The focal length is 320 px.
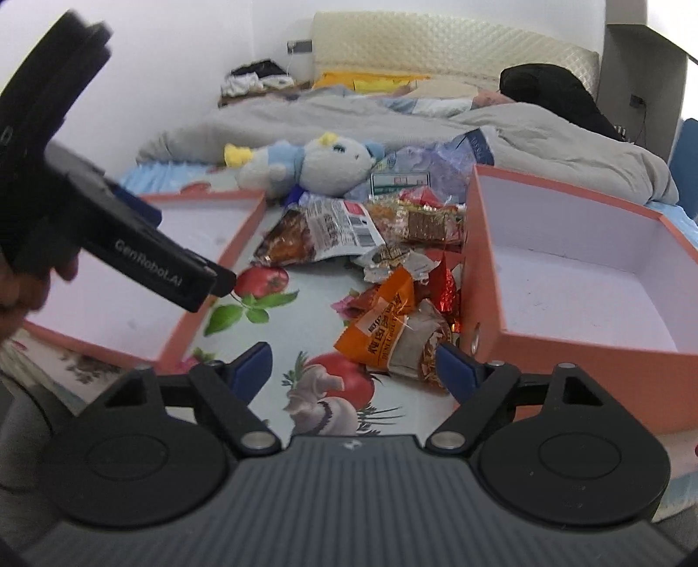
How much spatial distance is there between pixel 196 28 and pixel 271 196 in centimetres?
153.4

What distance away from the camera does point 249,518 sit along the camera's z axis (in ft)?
0.117

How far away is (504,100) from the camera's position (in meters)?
0.928

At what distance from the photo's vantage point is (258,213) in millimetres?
474

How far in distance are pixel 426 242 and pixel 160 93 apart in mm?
1473

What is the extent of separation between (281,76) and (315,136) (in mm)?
1479

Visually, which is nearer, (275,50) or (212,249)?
(212,249)

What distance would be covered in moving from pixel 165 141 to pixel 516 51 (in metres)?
1.875

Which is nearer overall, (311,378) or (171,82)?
(311,378)

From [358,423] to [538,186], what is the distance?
371 mm

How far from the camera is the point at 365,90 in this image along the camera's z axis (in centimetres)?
143.8

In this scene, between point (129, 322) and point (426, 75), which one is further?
point (426, 75)

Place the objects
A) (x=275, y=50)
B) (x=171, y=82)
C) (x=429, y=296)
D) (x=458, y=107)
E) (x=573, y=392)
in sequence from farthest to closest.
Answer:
(x=275, y=50), (x=171, y=82), (x=458, y=107), (x=429, y=296), (x=573, y=392)

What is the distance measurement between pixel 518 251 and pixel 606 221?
15.3 cm

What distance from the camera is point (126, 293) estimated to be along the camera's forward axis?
0.343 metres

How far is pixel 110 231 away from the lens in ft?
0.322

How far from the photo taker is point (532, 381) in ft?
0.271

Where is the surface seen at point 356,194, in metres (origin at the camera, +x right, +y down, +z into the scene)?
(0.003, -0.119, 0.510)

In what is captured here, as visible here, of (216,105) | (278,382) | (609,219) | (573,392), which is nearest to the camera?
(573,392)

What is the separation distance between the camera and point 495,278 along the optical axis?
0.639 feet

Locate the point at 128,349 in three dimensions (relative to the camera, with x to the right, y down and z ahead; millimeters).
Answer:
(-238, 84, 274)

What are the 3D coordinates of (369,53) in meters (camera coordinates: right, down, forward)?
(0.092, -1.291, 1.626)

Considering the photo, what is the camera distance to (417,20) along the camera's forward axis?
1455 millimetres
